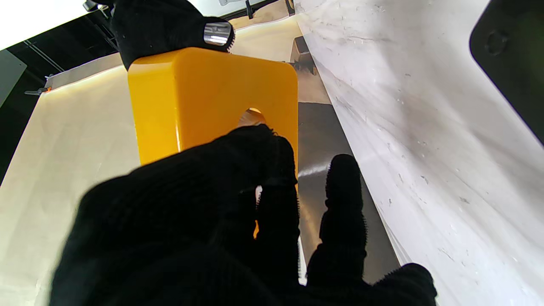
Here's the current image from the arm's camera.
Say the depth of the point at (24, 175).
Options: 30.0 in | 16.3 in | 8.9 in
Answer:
30.0 in
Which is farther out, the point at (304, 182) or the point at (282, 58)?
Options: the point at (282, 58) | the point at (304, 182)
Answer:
the point at (282, 58)
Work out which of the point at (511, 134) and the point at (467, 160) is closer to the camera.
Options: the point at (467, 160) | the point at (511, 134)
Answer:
the point at (511, 134)
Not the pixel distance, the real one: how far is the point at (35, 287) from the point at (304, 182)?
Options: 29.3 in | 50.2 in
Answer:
29.3 in
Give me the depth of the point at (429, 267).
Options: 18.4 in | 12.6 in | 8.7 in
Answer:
12.6 in
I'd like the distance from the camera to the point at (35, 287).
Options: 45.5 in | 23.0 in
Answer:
23.0 in
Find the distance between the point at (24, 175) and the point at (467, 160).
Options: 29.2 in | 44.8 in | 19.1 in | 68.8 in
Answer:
44.8 in
